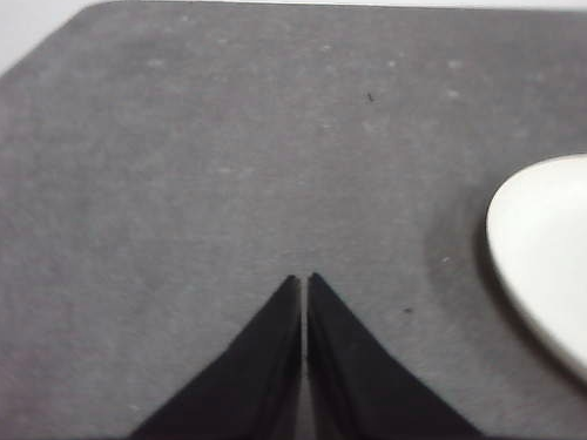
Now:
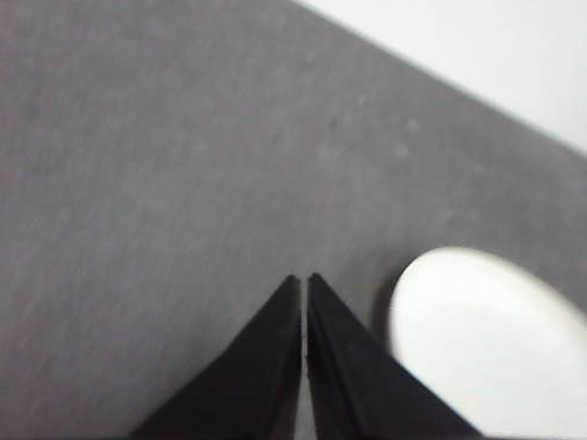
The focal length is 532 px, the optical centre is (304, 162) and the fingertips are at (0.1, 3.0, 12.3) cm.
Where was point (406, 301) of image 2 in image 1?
[500, 234]
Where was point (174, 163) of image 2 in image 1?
[226, 197]
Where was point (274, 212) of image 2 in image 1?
[338, 203]
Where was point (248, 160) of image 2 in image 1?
[296, 165]
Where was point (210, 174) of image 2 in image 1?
[264, 193]
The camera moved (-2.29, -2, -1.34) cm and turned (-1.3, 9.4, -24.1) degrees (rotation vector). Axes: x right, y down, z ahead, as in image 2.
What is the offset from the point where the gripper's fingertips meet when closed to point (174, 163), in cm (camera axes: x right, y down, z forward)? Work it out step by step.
Match in image 1: (226, 197)
Lens distortion: small
With the camera's turn undone = (226, 197) rotated by (1.3, -9.4, 24.1) degrees = (131, 132)
Disparity in x = 131 - 174 = -43 px
Pixels from centre = 131 - 304 = -173 px
Depth = (focal length * move right - pixels from centre * move ahead) / disparity = (532 * (-2.29) - (-173) * (-1.34)) / (-43) = (-1218.28 - 231.82) / (-43) = -1450.1 / (-43) = 33.7 cm
Right of the camera = (x - centre x) * depth / focal length = (174 - 304) * 33.7 / 532 = -8.2 cm
Down from the camera = (y - centre y) * depth / focal length = (163 - 162) * 33.7 / 532 = 0.1 cm
Offset = (right, down, depth) - fingertips = (-8.2, 0.1, 33.7) - (0.1, 3.0, 12.3) = (-8.3, -2.9, 21.4) cm
Between the fingers? no
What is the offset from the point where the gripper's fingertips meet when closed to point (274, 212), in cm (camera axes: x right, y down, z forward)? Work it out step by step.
Match in image 1: (338, 203)
Lens distortion: small
With the camera's turn undone = (338, 203) rotated by (1.3, -9.4, 24.1) degrees = (236, 184)
Disparity in x = 236 - 274 = -38 px
Pixels from centre = 236 - 304 = -68 px
Depth = (focal length * move right - pixels from centre * move ahead) / disparity = (532 * (-2.29) - (-68) * (-1.34)) / (-38) = (-1218.28 - 91.12) / (-38) = -1309.4 / (-38) = 34.5 cm
Right of the camera = (x - centre x) * depth / focal length = (274 - 304) * 34.5 / 532 = -1.9 cm
Down from the camera = (y - centre y) * depth / focal length = (212 - 162) * 34.5 / 532 = 3.2 cm
Offset = (right, down, depth) - fingertips = (-1.9, 3.2, 34.5) - (0.1, 3.0, 12.3) = (-2.0, 0.2, 22.2) cm
Between the fingers? no
